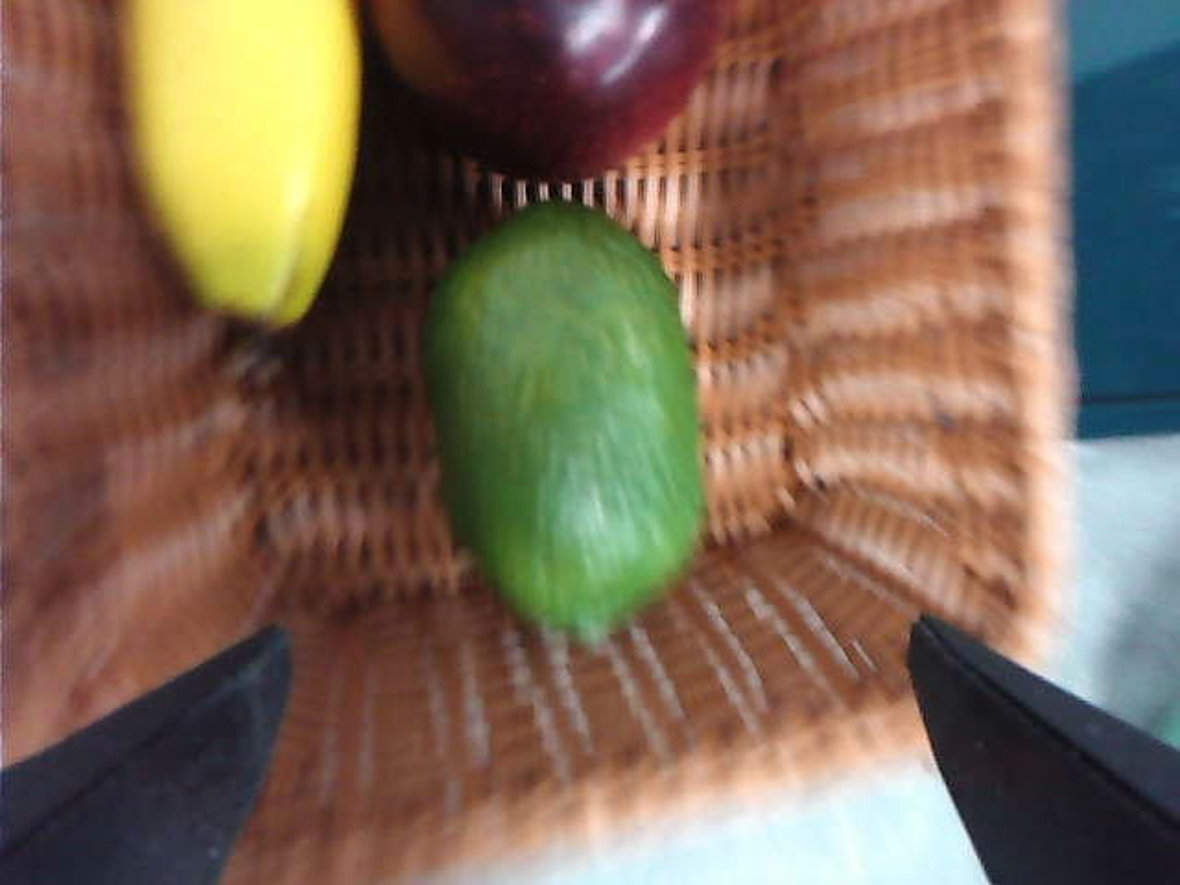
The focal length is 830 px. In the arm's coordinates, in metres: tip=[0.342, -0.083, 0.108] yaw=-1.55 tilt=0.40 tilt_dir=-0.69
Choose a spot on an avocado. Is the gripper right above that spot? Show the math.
Avocado: pixel (566, 417)
Going straight down, the gripper lands at: (557, 587)
Error right in the image ≈ 0.002 m
Error up in the image ≈ 0.033 m
Image right, in the arm's axes = (cos(yaw), sin(yaw)) = (cos(-1.55), sin(-1.55)) = (0.021, -1.000)
Image up, in the arm's axes = (-sin(yaw), cos(yaw)) = (1.000, 0.021)
Move = error right * image right + error up * image up = 0.002 * (0.021, -1.000) + 0.033 * (1.000, 0.021) = (0.033, -0.001) m
Target = tip + move = (0.342, -0.083) + (0.033, -0.001) = (0.375, -0.084) m
Distance to move = sqrt(0.033^2 + (-0.001)^2) = 0.033 m
Lined up (within 0.02 m)? 0.033 >= 0.02, so no
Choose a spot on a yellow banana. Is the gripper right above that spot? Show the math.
Yellow banana: pixel (249, 146)
Going straight down, the gripper lands at: (557, 587)
Error right in the image ≈ -0.053 m
Error up in the image ≈ 0.082 m
Image right, in the arm's axes = (cos(yaw), sin(yaw)) = (cos(-1.55), sin(-1.55)) = (0.021, -1.000)
Image up, in the arm's axes = (-sin(yaw), cos(yaw)) = (1.000, 0.021)
Move = error right * image right + error up * image up = -0.053 * (0.021, -1.000) + 0.082 * (1.000, 0.021) = (0.081, 0.055) m
Target = tip + move = (0.342, -0.083) + (0.081, 0.055) = (0.423, -0.028) m
Distance to move = sqrt(0.081^2 + 0.055^2) = 0.098 m
Lined up (within 0.02 m)? 0.098 >= 0.02, so no
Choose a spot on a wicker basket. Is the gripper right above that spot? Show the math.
Wicker basket: pixel (887, 369)
Going straight down, the gripper lands at: (557, 587)
Error right in the image ≈ 0.079 m
Error up in the image ≈ 0.042 m
Image right, in the arm's axes = (cos(yaw), sin(yaw)) = (cos(-1.55), sin(-1.55)) = (0.021, -1.000)
Image up, in the arm's axes = (-sin(yaw), cos(yaw)) = (1.000, 0.021)
Move = error right * image right + error up * image up = 0.079 * (0.021, -1.000) + 0.042 * (1.000, 0.021) = (0.044, -0.078) m
Target = tip + move = (0.342, -0.083) + (0.044, -0.078) = (0.386, -0.161) m
Distance to move = sqrt(0.044^2 + (-0.078)^2) = 0.090 m
Lined up (within 0.02 m)? 0.090 >= 0.02, so no
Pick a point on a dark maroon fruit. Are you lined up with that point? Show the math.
Dark maroon fruit: pixel (554, 65)
Going straight down, the gripper lands at: (557, 587)
Error right in the image ≈ -0.001 m
Error up in the image ≈ 0.095 m
Image right, in the arm's axes = (cos(yaw), sin(yaw)) = (cos(-1.55), sin(-1.55)) = (0.021, -1.000)
Image up, in the arm's axes = (-sin(yaw), cos(yaw)) = (1.000, 0.021)
Move = error right * image right + error up * image up = -0.001 * (0.021, -1.000) + 0.095 * (1.000, 0.021) = (0.095, 0.003) m
Target = tip + move = (0.342, -0.083) + (0.095, 0.003) = (0.437, -0.080) m
Distance to move = sqrt(0.095^2 + 0.003^2) = 0.095 m
Lined up (within 0.02 m)? 0.095 >= 0.02, so no
